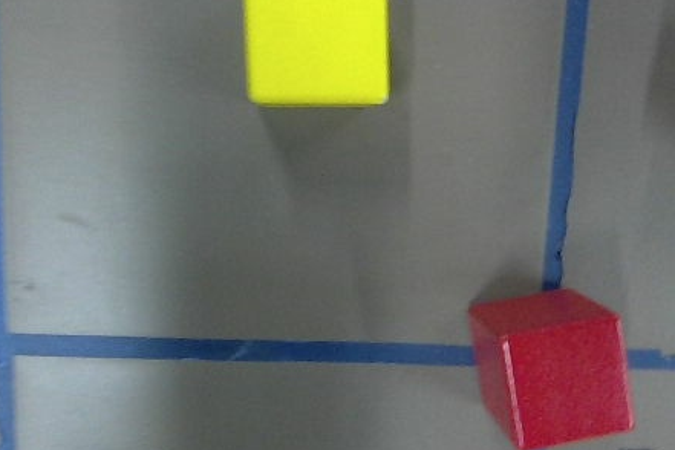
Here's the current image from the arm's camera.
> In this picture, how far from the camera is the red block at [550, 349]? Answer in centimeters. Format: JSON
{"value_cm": 28.2}
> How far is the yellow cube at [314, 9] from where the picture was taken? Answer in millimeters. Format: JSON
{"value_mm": 258}
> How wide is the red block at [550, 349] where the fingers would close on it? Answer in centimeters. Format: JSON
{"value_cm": 6.3}
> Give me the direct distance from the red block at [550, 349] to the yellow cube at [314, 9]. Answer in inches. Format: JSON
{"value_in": 6.2}
